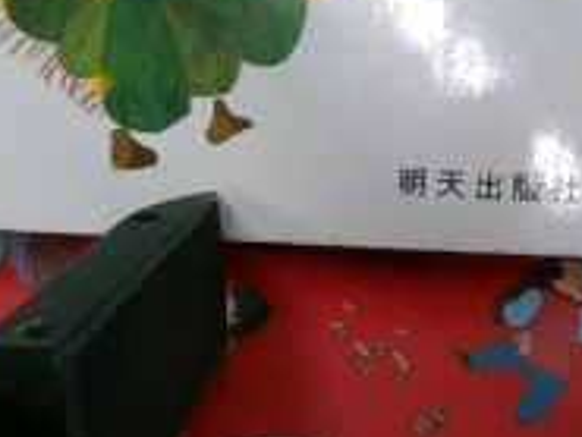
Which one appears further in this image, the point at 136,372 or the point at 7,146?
the point at 7,146

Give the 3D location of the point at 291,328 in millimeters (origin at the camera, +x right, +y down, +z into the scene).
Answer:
(0, 16, 104)

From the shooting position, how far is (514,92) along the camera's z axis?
0.080 m

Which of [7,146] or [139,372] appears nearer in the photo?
[139,372]

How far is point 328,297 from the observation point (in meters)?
0.106

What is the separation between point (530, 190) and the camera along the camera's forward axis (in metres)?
0.080

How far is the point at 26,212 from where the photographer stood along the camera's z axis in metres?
0.093

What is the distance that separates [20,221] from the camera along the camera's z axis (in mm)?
93

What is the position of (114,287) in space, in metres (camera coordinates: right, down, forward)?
(-0.016, 0.006, 0.069)

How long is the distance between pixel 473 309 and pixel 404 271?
1.2cm

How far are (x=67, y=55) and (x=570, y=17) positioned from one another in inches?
2.45

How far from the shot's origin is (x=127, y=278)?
0.071 m

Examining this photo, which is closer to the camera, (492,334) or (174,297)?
(174,297)

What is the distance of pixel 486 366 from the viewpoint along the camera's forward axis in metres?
0.096

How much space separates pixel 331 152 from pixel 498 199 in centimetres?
2.1

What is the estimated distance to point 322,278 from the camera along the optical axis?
0.352 ft

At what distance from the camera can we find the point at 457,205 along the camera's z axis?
82 mm

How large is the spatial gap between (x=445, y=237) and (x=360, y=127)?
17 mm

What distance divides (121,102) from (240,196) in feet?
0.062

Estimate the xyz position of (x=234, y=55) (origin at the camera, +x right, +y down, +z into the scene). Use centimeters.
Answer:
(-0.7, -2.0, 8.6)

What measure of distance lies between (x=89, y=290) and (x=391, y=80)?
0.041 m
